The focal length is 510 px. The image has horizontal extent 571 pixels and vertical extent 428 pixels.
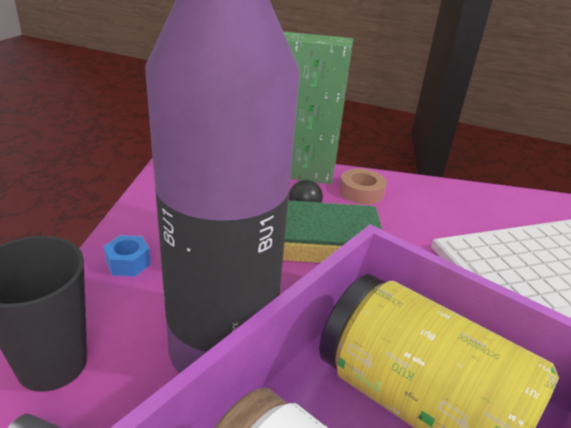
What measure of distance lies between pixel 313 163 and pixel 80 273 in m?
0.37

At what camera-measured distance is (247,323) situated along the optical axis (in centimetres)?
33.7

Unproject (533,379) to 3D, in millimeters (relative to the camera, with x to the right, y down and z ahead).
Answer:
(145, 97, 306)

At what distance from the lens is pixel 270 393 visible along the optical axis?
27.9 centimetres

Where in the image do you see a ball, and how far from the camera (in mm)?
[306,192], 565 mm

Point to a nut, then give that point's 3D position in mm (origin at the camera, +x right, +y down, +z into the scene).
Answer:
[128, 261], at (-147, 45, 467)

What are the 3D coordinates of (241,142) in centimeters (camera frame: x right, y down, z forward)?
(-2.4, -3.9, 27.1)

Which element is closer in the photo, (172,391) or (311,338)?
(172,391)

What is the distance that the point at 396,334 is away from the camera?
33.6 centimetres

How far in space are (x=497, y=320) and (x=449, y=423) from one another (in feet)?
0.37

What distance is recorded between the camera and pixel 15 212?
1920 millimetres

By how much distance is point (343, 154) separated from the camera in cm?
254.2

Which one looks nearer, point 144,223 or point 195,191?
point 195,191

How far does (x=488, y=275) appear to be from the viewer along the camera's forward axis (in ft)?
1.62

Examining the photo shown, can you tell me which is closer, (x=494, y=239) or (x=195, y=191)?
(x=195, y=191)

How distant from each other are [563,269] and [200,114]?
0.42 meters

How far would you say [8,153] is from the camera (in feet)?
7.58

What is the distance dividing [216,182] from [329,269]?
0.477ft

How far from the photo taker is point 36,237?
362 millimetres

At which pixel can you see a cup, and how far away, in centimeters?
(40, 324), 32.1 centimeters
